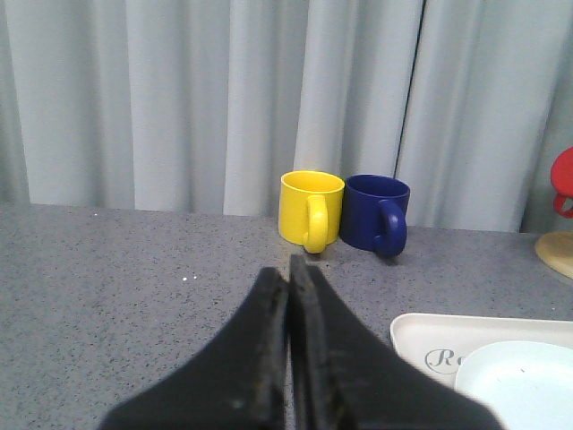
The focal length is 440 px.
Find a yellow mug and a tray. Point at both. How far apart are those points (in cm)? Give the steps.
Yellow mug: at (311, 194), depth ≈ 57.2 cm
Tray: at (434, 342), depth ≈ 42.9 cm
Offset across the image ≈ 18.2 cm
Depth offset = 57.2 − 42.9 = 14.3 cm
Straight-line distance = √(offset across the image² + depth offset²) = √(18.2² + 14.3²) = 23.1 cm
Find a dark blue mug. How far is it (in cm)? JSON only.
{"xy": [374, 201], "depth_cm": 57.1}
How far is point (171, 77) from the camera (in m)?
0.615
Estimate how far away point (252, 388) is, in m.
0.063
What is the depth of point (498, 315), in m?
0.482
